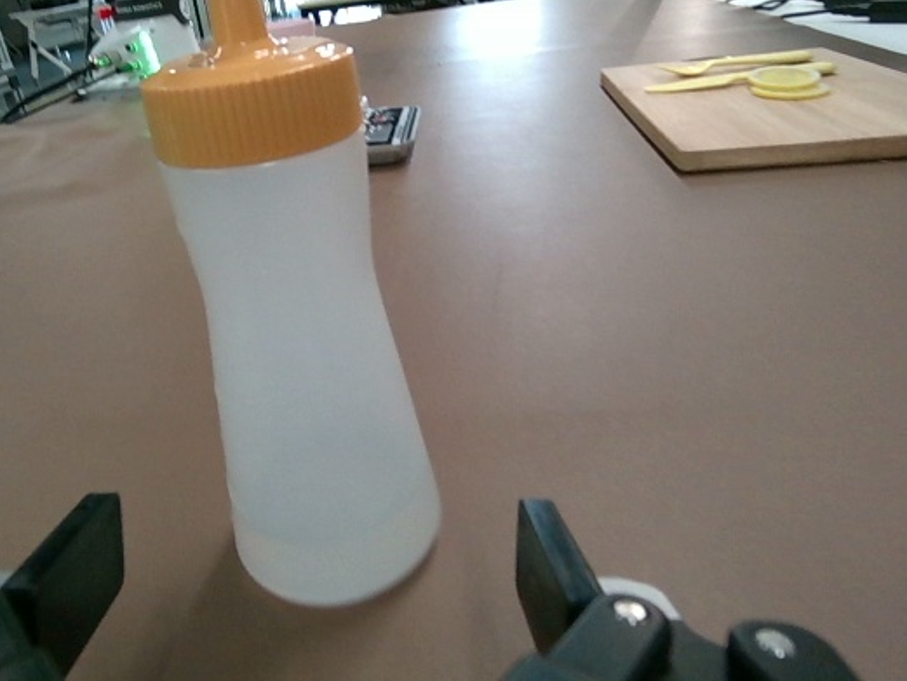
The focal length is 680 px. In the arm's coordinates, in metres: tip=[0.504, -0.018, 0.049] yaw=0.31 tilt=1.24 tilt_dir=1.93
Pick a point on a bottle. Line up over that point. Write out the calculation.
Bottle: pixel (305, 368)
Spot straight below the gripper: (361, 661)
Gap right in the picture ≈ -0.003 m
Gap up in the picture ≈ 0.027 m
Picture right, in the arm's axes = (cos(yaw), sin(yaw)) = (cos(0.31), sin(0.31)) = (0.952, 0.305)
Picture up, in the arm's axes = (-sin(yaw), cos(yaw)) = (-0.305, 0.952)
Move = gap right · picture right + gap up · picture up = -0.003 · (0.952, 0.305) + 0.027 · (-0.305, 0.952) = (-0.011, 0.025) m
Target = tip + move = (0.504, -0.018) + (-0.011, 0.025) = (0.493, 0.007) m
Distance to move = √((-0.011)² + 0.025²) = 0.027 m
Already lined up (within 0.02 m)? 0.027 ≥ 0.02, so no
